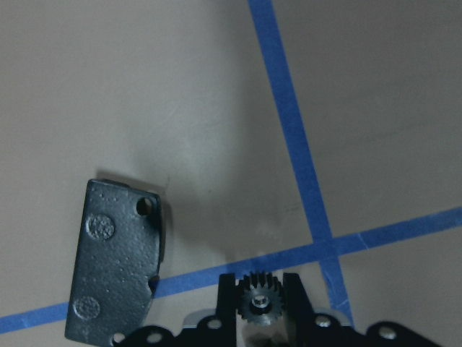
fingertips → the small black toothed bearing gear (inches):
0.7
